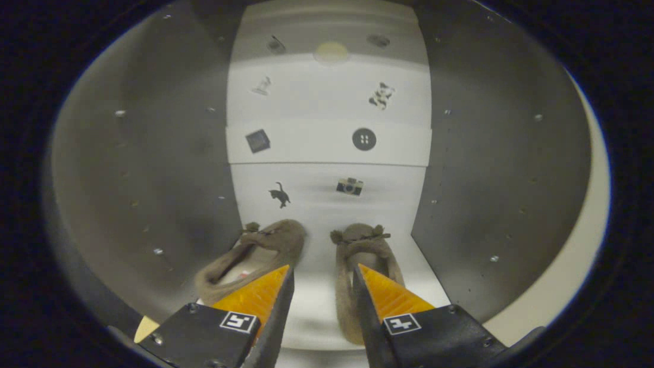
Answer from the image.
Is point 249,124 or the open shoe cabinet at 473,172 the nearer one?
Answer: the open shoe cabinet at 473,172
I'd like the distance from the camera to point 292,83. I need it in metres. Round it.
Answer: about 0.28 metres
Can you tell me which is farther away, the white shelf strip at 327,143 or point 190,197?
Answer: the white shelf strip at 327,143
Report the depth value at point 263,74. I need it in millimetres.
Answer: about 277 millimetres
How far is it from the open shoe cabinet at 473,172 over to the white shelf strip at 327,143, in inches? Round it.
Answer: about 9 inches
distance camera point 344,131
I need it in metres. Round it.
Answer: about 0.31 metres
